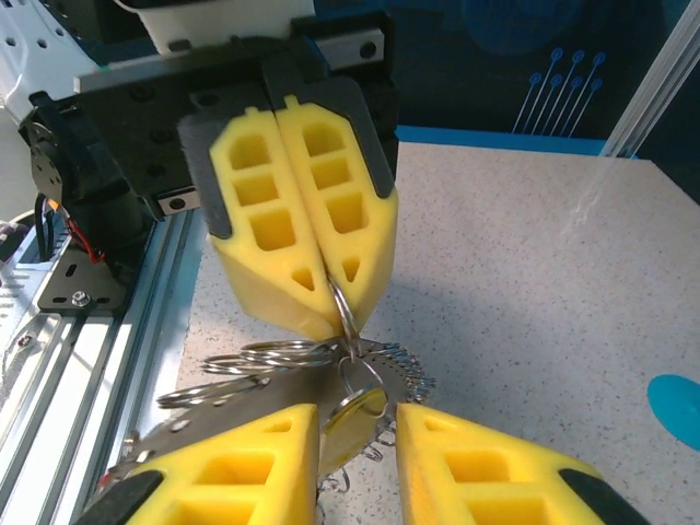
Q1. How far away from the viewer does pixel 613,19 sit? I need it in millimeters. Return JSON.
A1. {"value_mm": 629}

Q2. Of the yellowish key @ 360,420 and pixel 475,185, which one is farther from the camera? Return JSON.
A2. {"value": "pixel 475,185"}

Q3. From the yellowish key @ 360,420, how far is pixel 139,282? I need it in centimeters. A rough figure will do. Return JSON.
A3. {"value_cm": 36}

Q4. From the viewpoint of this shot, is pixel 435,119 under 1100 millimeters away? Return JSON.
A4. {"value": true}

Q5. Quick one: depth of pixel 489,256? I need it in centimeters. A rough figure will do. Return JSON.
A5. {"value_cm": 49}

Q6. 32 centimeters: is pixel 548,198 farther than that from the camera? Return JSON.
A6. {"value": true}

